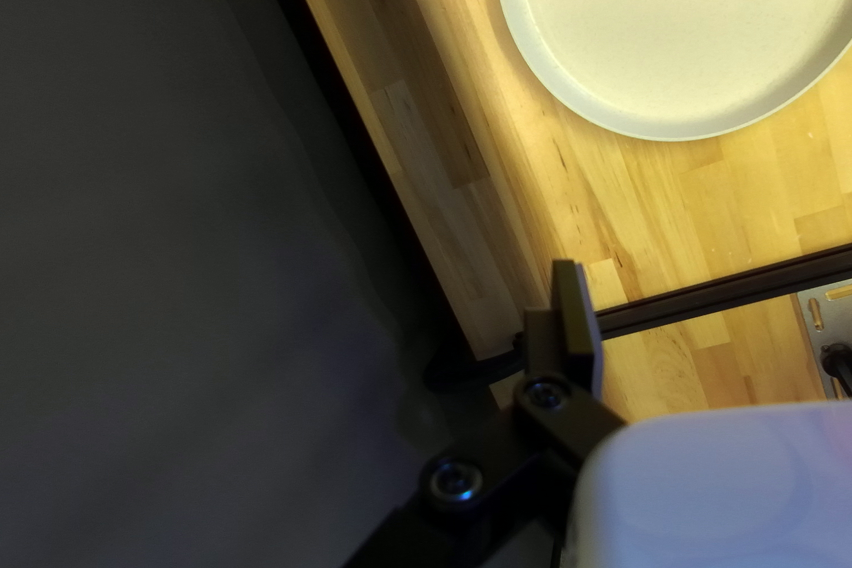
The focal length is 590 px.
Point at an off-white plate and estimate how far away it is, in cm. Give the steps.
Position in the image: (674, 53)
Endpoints: (523, 55), (840, 55)
Apparent span = 840 - 523 = 317 px
Physical span ≈ 21.4 cm
Distance = focal length × physical span / apparent span = 590 × 21.4 / 317 = 39.8 cm
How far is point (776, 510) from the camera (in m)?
0.065
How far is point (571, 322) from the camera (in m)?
0.115
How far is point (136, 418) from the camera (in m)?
0.351
